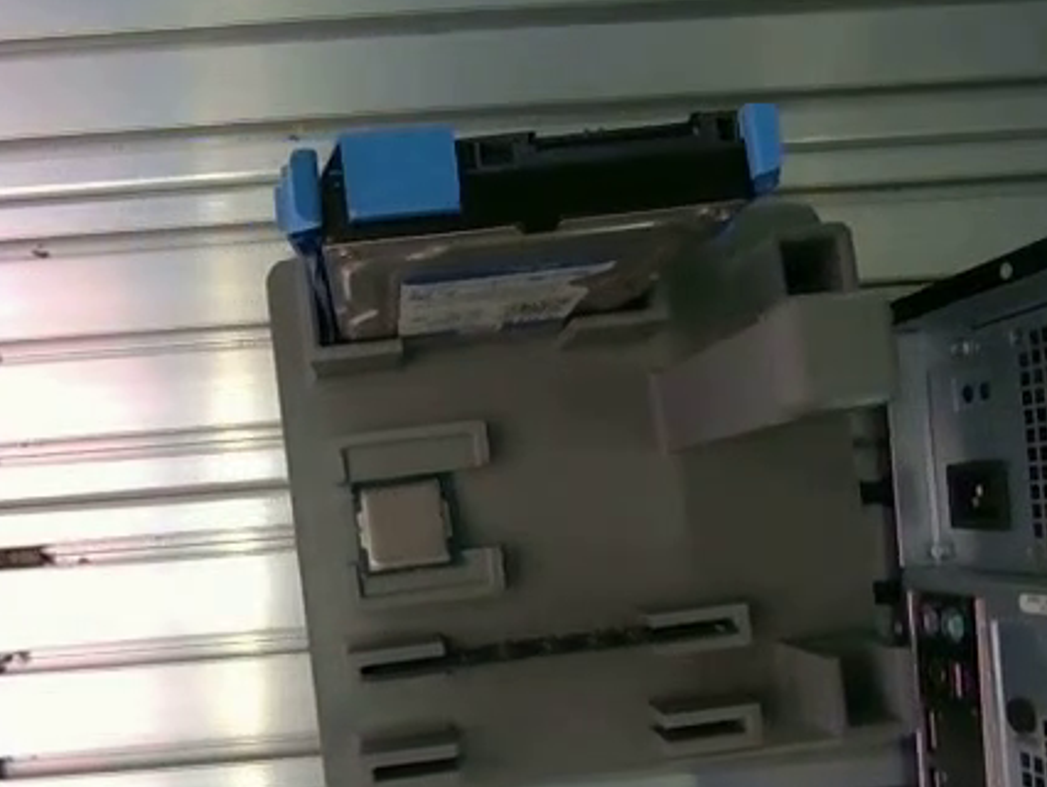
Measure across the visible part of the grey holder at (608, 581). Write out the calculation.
Real size ≈ 21.8 cm
Edges: (297, 536), (856, 472)
Size in the image = √((856 - 297)² + (536 - 472)²) = 563 px
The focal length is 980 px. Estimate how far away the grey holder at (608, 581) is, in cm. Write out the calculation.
Distance from the camera = focal length × real size / size in the image = 980 × 21.8 / 563 = 37.9 cm
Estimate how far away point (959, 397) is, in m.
0.352
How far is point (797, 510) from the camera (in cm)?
37.5
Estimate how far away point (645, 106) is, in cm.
38.6
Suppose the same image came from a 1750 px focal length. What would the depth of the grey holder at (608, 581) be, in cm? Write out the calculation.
Distance from the camera = focal length × real size / size in the image = 1750 × 21.8 / 563 = 67.8 cm
